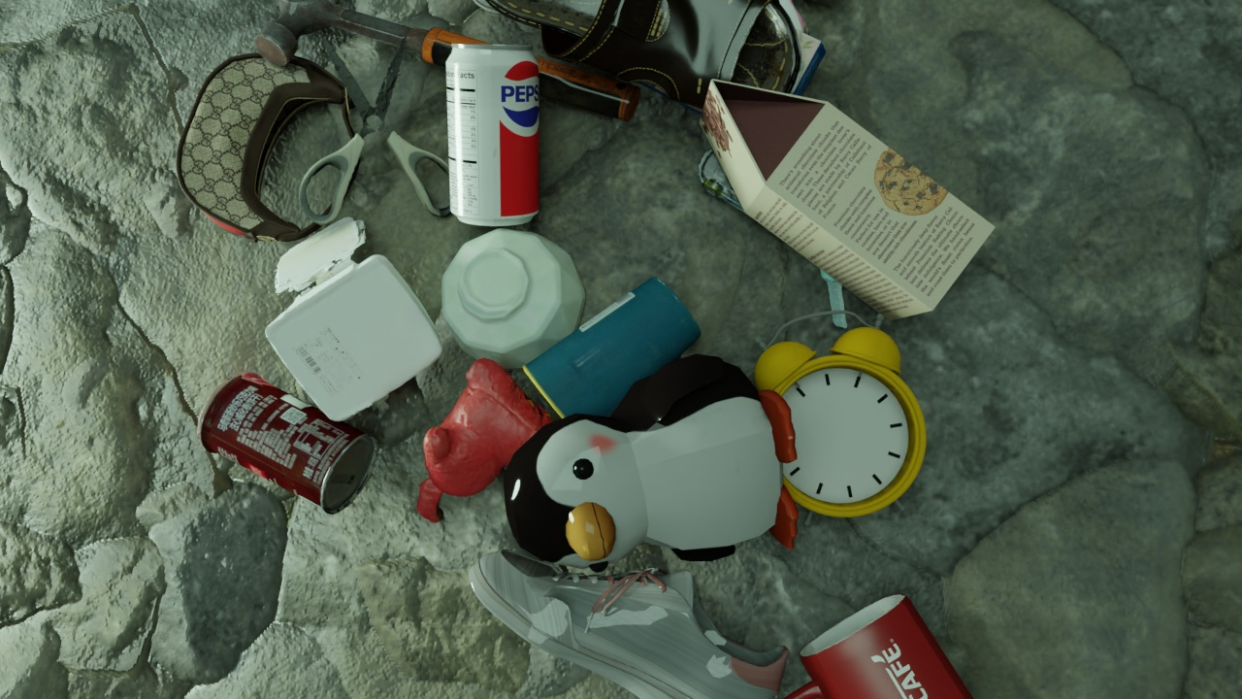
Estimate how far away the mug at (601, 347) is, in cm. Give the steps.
Edges: (547, 404), (686, 306)
Physical size ≈ 12.8 cm
Size in pixels = √((686 − 547)² + (404 − 306)²) = 170 px
Focal length ≈ 890 px
Depth = focal length × physical size ÷ size in pixels = 890 × 12.8 ÷ 170 = 67.0 cm
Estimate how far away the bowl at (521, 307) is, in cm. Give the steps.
Edges: (441, 298), (584, 298)
Physical size ≈ 11.3 cm
Size in pixels = 584 − 441 = 143 px
Depth = focal length × physical size ÷ size in pixels = 890 × 11.3 ÷ 143 = 70.3 cm
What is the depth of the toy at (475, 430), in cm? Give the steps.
Edges: (527, 396), (417, 510)
Physical size ≈ 12.0 cm
Size in pixels = √((527 − 417)² + (510 − 396)²) = 158 px
Depth = focal length × physical size ÷ size in pixels = 890 × 12.0 ÷ 158 = 67.6 cm
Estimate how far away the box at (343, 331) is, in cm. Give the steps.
Edges: (290, 248), (392, 391)
Physical size ≈ 14.4 cm
Size in pixels = √((392 − 290)² + (391 − 248)²) = 176 px
Depth = focal length × physical size ÷ size in pixels = 890 × 14.4 ÷ 176 = 72.8 cm
